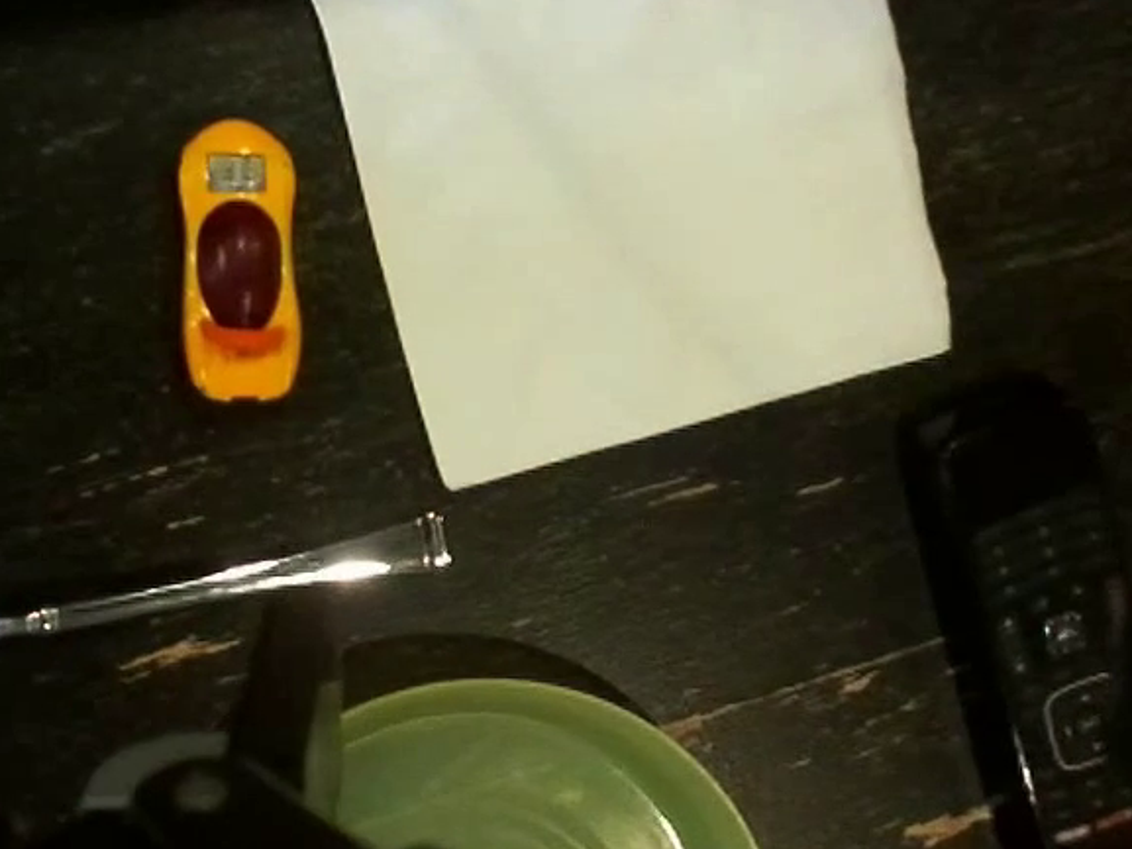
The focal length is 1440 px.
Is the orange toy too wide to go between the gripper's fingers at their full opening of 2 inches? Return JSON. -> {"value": false}
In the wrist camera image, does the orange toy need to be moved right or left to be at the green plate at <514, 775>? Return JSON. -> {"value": "right"}
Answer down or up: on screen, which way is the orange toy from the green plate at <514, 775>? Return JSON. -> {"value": "up"}
